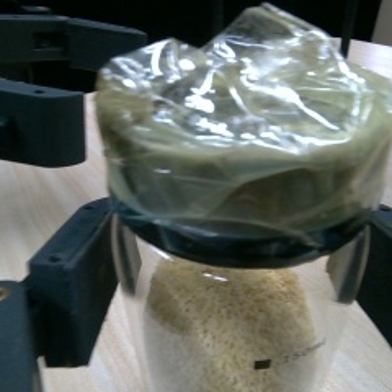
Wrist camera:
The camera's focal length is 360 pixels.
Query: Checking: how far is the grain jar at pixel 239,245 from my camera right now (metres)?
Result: 0.047
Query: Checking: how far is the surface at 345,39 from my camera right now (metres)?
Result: 0.423
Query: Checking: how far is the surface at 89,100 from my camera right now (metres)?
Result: 0.371
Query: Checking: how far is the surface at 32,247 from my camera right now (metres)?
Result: 0.192
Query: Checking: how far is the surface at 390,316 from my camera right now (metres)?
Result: 0.075
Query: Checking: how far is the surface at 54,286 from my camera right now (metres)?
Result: 0.065
